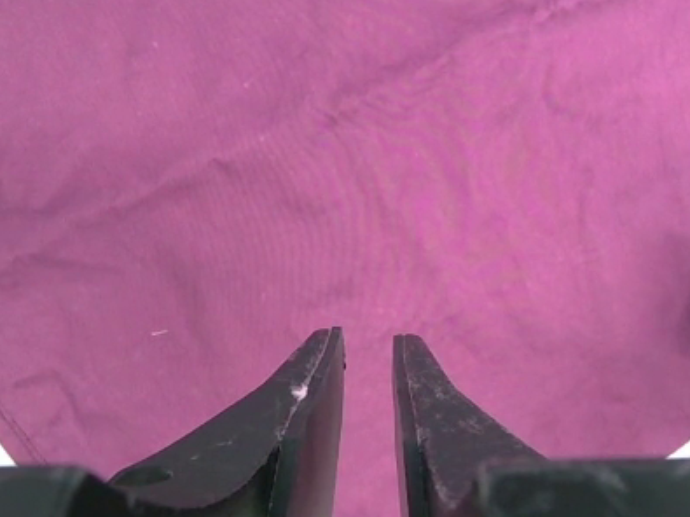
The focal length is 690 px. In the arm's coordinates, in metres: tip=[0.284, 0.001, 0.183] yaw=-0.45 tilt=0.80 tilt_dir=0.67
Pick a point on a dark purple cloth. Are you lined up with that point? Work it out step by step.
Dark purple cloth: at (184, 105)
Spot straight below the gripper: (219, 238)
Offset right in the picture ≈ -0.013 m
Offset up in the picture ≈ 0.058 m
Picture right, in the arm's axes = (cos(yaw), sin(yaw)) = (cos(-0.45), sin(-0.45)) = (0.900, -0.435)
Picture up, in the arm's axes = (-sin(yaw), cos(yaw)) = (0.435, 0.900)
Move = offset right · picture right + offset up · picture up = -0.013 · (0.900, -0.435) + 0.058 · (0.435, 0.900) = (0.014, 0.058) m
Target = tip + move = (0.284, 0.001) + (0.014, 0.058) = (0.298, 0.059) m
Distance to move = √(0.014² + 0.058²) = 0.060 m
Lined up (within 0.02 m)? 0.060 ≥ 0.02, so no
